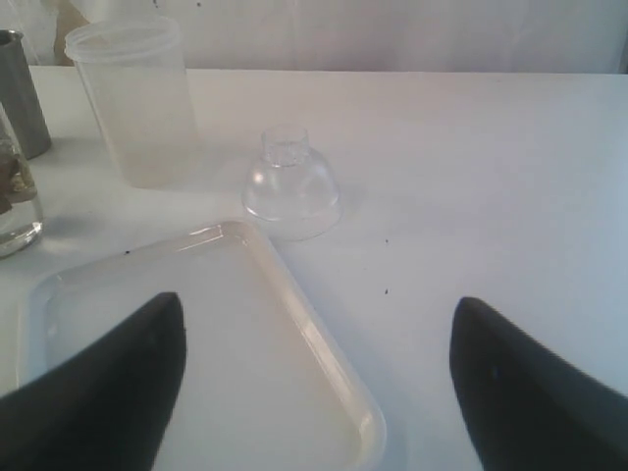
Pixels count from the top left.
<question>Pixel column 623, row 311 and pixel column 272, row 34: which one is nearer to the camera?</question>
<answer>pixel column 623, row 311</answer>
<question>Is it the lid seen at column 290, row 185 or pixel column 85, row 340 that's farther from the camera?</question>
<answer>lid seen at column 290, row 185</answer>
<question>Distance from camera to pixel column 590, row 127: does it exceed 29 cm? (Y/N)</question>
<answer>Y</answer>
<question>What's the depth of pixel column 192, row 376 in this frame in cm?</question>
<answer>30.0</answer>
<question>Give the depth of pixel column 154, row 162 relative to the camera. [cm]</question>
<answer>47.6</answer>
